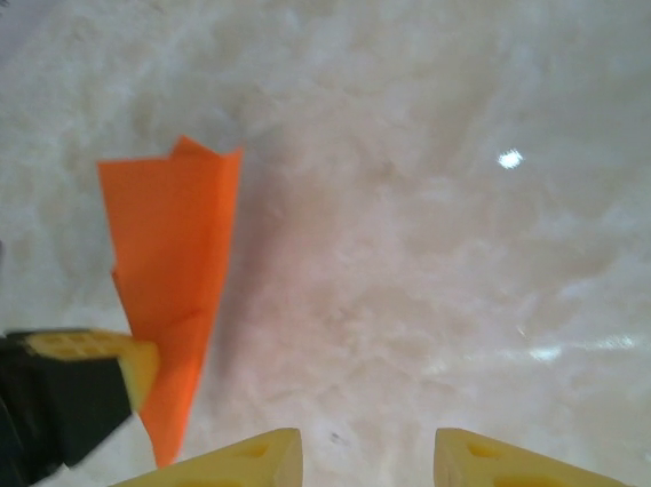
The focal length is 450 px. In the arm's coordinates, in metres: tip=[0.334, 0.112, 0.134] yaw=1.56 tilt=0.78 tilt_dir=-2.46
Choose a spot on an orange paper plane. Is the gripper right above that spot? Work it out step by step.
Orange paper plane: pixel (172, 206)
Spot straight below the gripper: (523, 386)
Offset right in the picture ≈ -0.170 m
Offset up in the picture ≈ 0.097 m
Picture right, in the arm's axes = (cos(yaw), sin(yaw)) = (cos(1.56), sin(1.56)) = (0.011, 1.000)
Picture up, in the arm's axes = (-sin(yaw), cos(yaw)) = (-1.000, 0.011)
Move = offset right * picture right + offset up * picture up = -0.170 * (0.011, 1.000) + 0.097 * (-1.000, 0.011) = (-0.099, -0.169) m
New position = tip + move = (0.334, 0.112) + (-0.099, -0.169) = (0.235, -0.057) m
Length of the move = sqrt((-0.099)^2 + (-0.169)^2) = 0.196 m
Lined up (within 0.02 m)? 0.196 >= 0.02, so no
